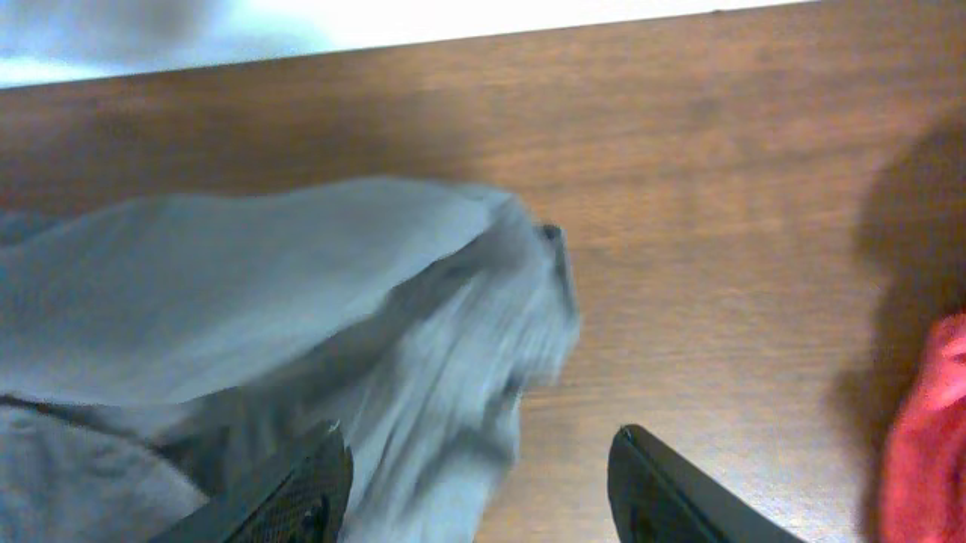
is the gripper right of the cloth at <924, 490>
No.
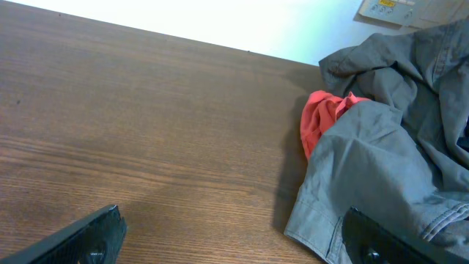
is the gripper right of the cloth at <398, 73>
No.
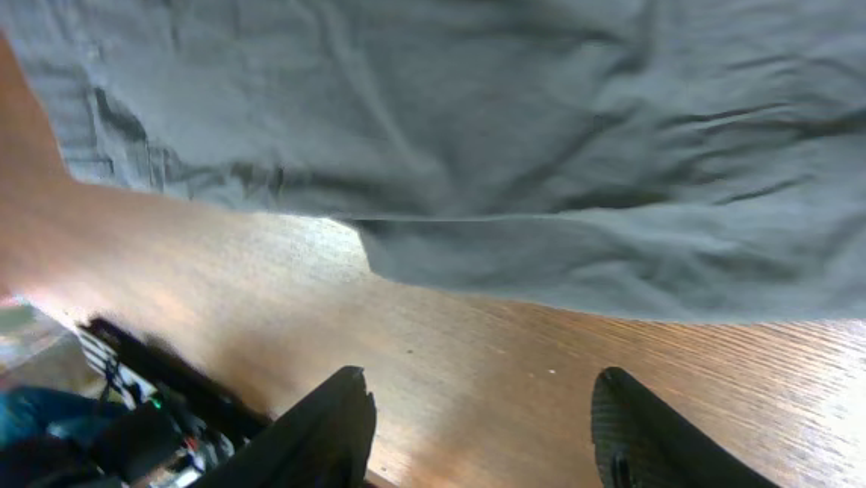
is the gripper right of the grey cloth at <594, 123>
No.
